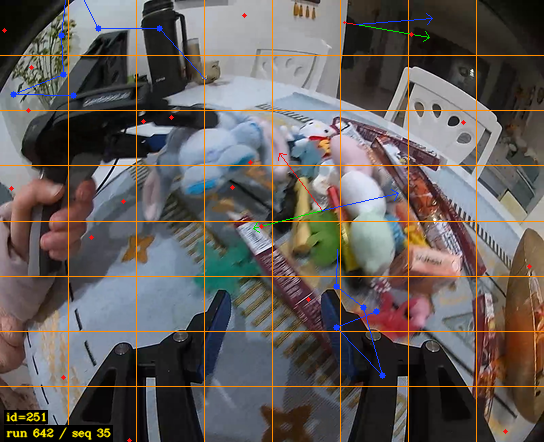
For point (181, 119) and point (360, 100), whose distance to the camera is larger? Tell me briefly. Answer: Point (360, 100), by depth.
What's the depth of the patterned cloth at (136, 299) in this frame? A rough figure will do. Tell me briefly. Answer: Roughly 15 centimetres.
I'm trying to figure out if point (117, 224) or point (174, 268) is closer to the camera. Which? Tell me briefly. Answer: Pretty sure it's point (174, 268).
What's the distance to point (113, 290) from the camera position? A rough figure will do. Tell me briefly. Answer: It's roughly 15 centimetres from the lens.
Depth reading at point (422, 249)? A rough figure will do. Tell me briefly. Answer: 13 centimetres, roughly.
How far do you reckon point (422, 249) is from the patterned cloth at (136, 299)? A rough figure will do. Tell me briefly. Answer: ~23 centimetres
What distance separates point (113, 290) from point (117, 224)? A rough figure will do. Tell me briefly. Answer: Somewhere around 9 centimetres.
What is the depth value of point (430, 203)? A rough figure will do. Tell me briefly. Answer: Roughly 17 centimetres.
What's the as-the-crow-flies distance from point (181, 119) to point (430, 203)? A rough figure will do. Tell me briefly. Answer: approx 24 centimetres
